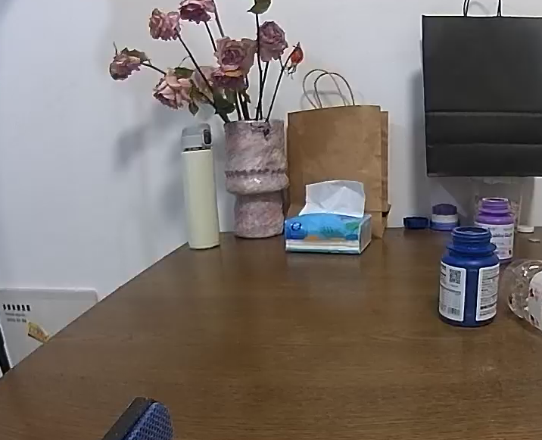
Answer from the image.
Operator: which one closer to camera, point (406, 427) or point (524, 364)? Use a full sentence.
Robot: Measured from the camera, the closer of point (406, 427) and point (524, 364) is point (406, 427).
Operator: Estimate the camera's range to point (322, 312). Use a full sentence.
Robot: The depth of point (322, 312) is 53.3 cm.
Operator: Say how far point (524, 364) is from point (207, 365). Use a full sentence.
Robot: The 3D distance between point (524, 364) and point (207, 365) comes to 29.4 cm.
Operator: Estimate the camera's range to point (466, 120). Use a full sentence.
Robot: The camera is separated from point (466, 120) by 82.2 cm.
Operator: Quick one: depth of point (20, 187)? Use a full sentence.
Robot: From where the picture was taken, point (20, 187) is about 120.1 cm away.
Operator: Camera distance of point (207, 365)? Use a full sentence.
Robot: The range from the camera to point (207, 365) is 42.5 cm.
